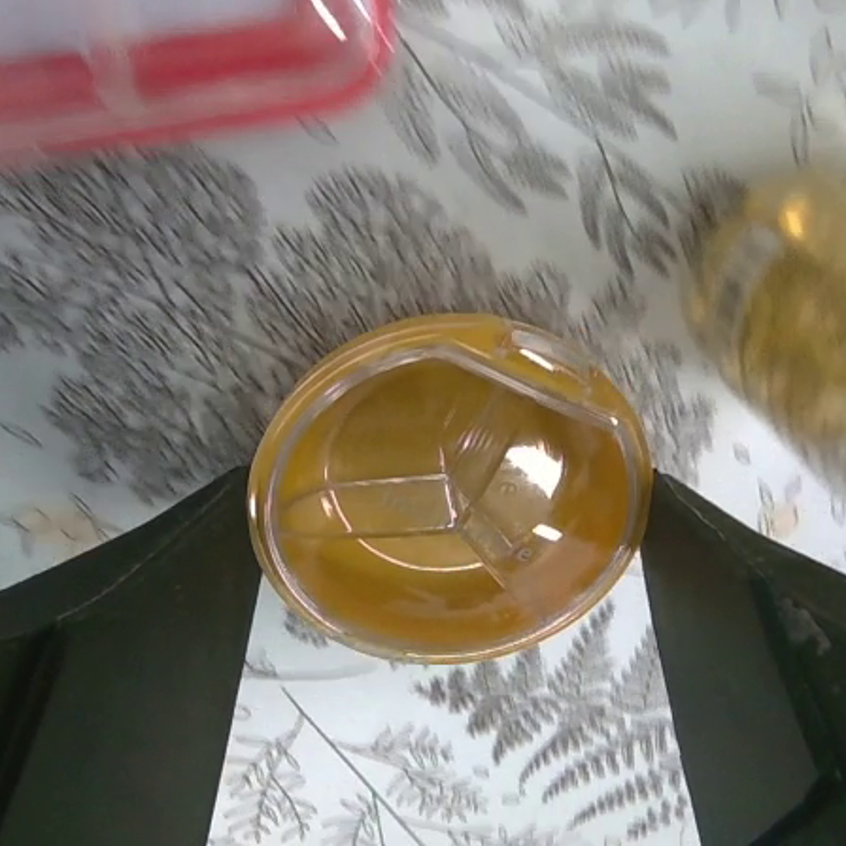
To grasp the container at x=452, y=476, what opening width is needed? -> I'd say 2.9 inches.
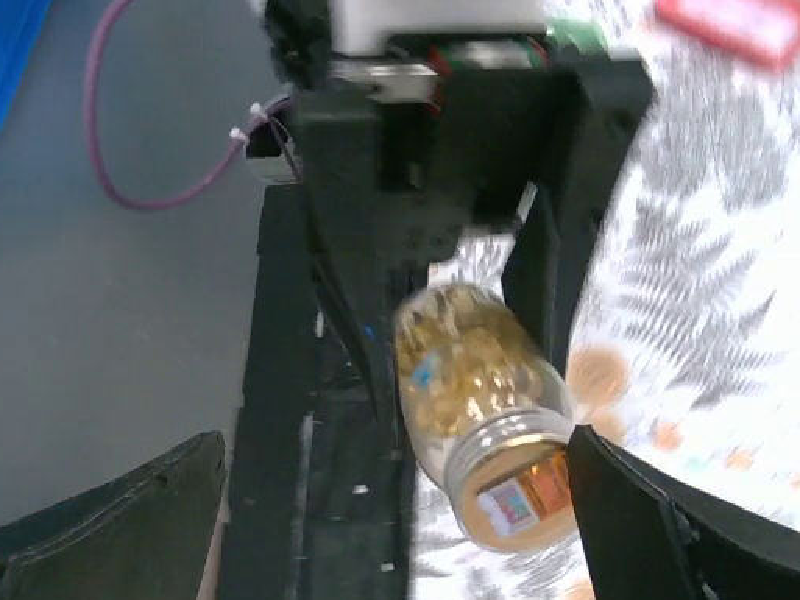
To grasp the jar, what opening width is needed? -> I'd say 1.9 inches.
